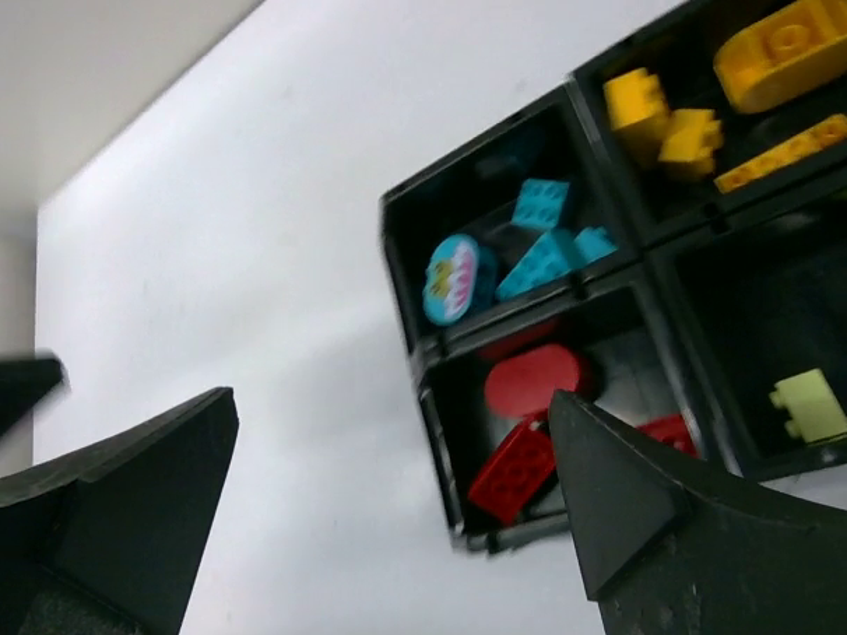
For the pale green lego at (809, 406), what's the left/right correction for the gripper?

right by 19.9 centimetres

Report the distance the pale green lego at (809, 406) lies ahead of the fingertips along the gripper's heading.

6.3 centimetres

